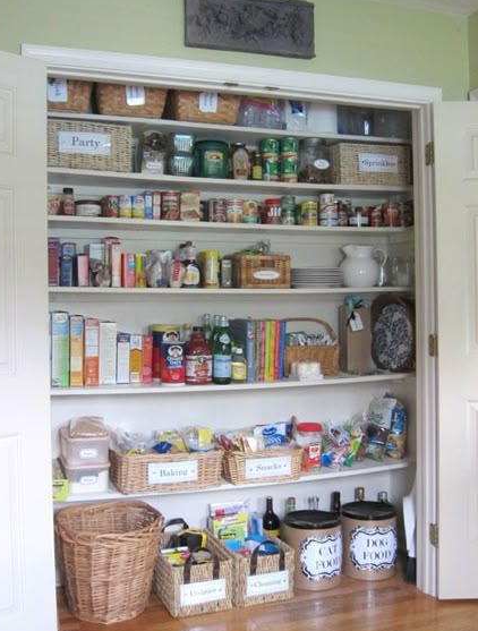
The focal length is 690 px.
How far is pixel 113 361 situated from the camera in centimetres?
306

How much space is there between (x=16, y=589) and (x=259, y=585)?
3.45 feet

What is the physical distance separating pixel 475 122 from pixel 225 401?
1.74 m

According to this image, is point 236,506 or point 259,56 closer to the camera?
point 259,56

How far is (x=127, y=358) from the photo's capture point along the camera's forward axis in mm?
3095

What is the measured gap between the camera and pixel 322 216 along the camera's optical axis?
3406 millimetres

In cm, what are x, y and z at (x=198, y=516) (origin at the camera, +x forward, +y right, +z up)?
(339, -20, -99)

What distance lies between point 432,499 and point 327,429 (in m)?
0.69

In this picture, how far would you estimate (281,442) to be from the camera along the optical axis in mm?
3335

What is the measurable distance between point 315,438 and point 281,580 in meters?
0.69

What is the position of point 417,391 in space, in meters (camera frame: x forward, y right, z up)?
(3.13, 0.81, -0.35)

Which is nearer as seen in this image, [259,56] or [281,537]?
[259,56]

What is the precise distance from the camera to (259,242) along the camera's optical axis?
3442mm

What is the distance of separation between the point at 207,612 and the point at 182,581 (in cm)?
18

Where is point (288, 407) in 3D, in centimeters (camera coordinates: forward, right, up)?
(358, 26, -48)

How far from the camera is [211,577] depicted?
2851 mm

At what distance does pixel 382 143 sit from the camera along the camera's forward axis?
3485mm

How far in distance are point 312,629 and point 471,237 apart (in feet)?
5.76

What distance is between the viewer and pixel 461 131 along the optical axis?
9.79 ft

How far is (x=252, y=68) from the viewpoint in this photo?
9.10ft
